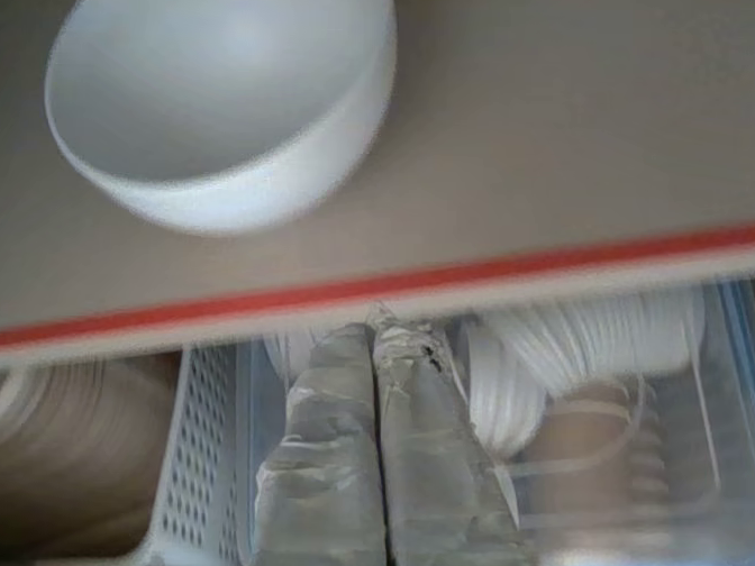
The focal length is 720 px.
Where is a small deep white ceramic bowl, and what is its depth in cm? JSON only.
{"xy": [226, 99], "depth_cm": 28.1}
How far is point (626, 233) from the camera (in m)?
0.23
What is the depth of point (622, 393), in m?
0.46
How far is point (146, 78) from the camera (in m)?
0.27
